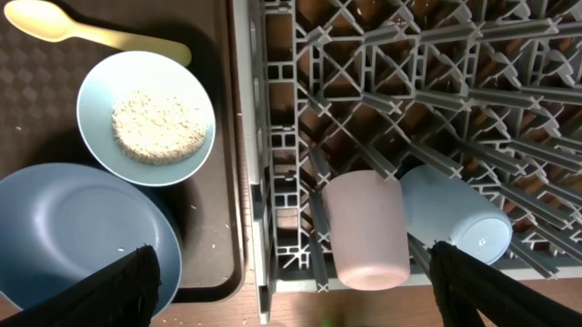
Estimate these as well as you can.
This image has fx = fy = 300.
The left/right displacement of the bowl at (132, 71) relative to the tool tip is 5.5 inches to the left.
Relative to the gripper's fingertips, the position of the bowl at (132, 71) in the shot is higher.
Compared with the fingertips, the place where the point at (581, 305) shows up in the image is lower.
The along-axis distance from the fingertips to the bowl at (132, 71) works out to 7.8 inches.
